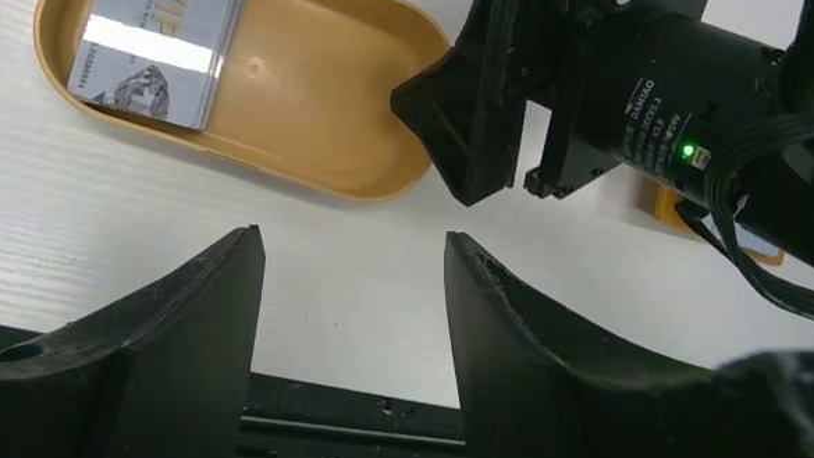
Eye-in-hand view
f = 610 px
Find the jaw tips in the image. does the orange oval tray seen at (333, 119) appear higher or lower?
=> Higher
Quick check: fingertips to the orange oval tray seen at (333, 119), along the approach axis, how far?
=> 149 millimeters
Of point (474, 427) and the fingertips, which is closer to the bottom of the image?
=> Point (474, 427)
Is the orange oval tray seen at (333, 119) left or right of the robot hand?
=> Left
